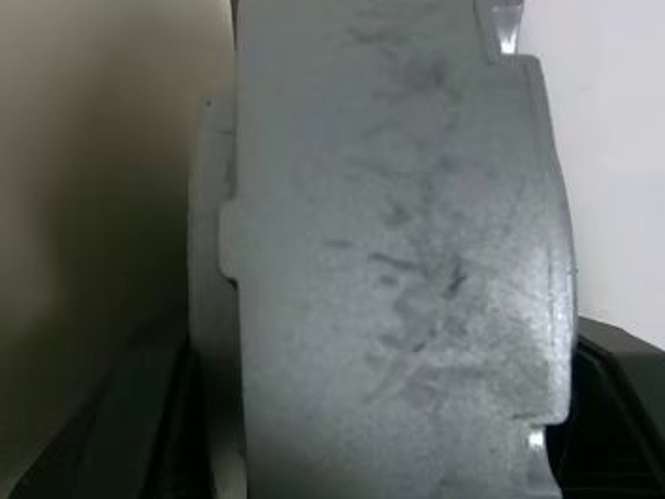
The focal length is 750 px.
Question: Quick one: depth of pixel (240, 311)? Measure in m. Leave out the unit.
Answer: 0.066

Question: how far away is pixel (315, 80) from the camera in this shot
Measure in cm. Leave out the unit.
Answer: 7.3

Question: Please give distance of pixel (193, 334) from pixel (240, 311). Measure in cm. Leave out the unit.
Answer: 1.4

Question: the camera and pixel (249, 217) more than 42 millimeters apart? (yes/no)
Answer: Yes

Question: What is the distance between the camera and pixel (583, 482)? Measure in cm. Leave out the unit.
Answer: 8.0

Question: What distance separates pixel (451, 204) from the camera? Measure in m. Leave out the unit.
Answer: 0.068

